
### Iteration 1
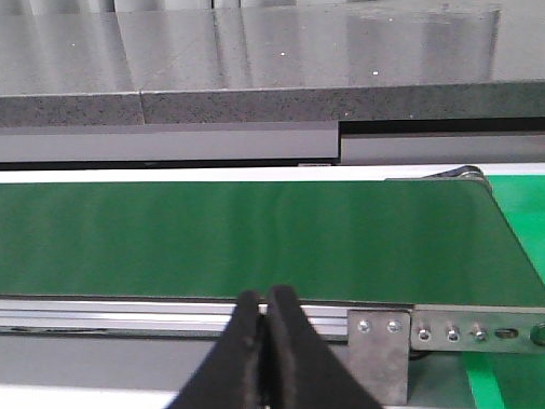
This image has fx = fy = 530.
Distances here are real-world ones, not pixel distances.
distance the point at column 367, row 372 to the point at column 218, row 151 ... 37.2 centimetres
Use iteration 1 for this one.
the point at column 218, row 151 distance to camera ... 62.7 centimetres
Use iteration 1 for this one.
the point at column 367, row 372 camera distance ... 31.2 centimetres

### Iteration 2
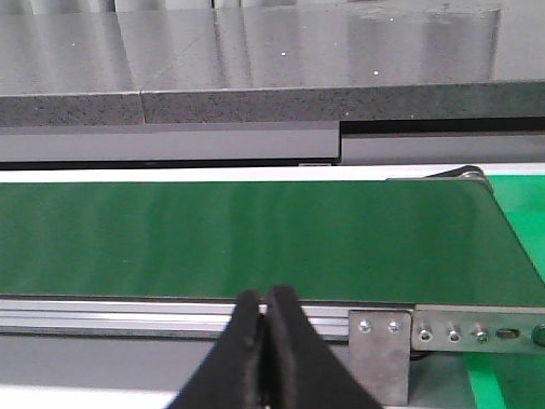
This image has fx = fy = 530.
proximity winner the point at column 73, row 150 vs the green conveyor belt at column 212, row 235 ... the green conveyor belt at column 212, row 235
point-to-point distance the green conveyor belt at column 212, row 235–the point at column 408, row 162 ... 32.6 centimetres
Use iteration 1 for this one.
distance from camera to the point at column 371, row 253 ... 33.8 centimetres
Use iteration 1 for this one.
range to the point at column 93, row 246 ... 36.0 centimetres

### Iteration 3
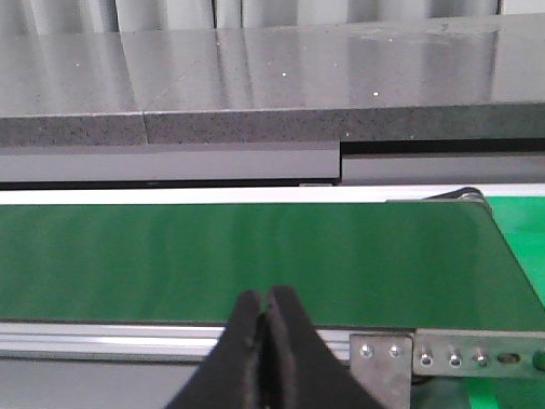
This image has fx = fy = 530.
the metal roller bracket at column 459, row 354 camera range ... 28.9 centimetres

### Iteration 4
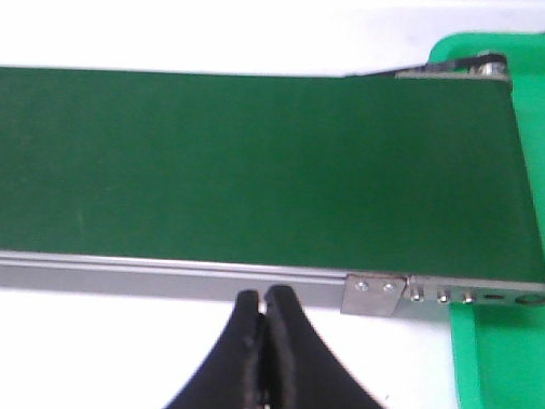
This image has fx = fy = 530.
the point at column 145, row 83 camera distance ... 37.7 centimetres

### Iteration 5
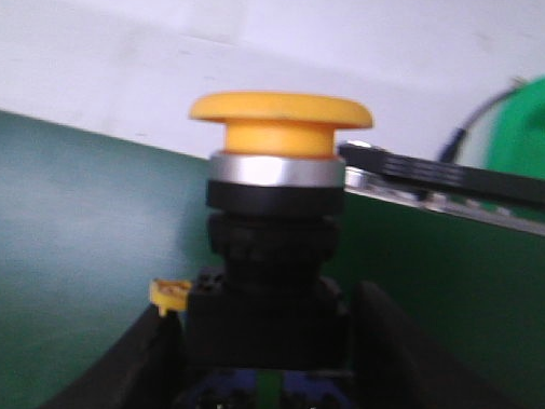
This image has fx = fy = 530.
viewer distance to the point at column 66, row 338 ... 20.2 centimetres
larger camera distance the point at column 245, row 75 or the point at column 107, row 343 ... the point at column 245, row 75
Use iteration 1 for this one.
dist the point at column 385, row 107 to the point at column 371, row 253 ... 27.3 centimetres
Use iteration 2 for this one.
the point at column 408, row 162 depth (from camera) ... 61.4 centimetres

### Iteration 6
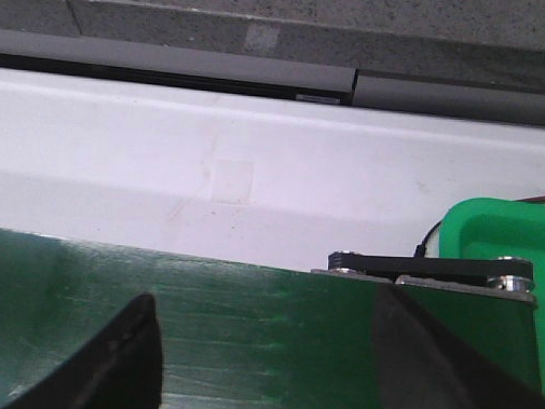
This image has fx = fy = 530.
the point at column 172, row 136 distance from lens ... 44.1 centimetres
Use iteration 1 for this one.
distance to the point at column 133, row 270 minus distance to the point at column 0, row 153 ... -32.3 centimetres
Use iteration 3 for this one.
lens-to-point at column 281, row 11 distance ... 115.7 centimetres
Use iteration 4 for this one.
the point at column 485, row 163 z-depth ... 33.9 centimetres
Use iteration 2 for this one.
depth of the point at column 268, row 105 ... 57.8 centimetres
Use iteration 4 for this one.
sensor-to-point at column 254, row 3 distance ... 51.6 centimetres
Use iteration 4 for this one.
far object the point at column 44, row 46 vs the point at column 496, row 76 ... the point at column 44, row 46
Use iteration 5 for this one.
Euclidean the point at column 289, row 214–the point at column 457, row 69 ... 23.7 centimetres
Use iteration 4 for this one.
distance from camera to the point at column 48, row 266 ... 33.2 centimetres
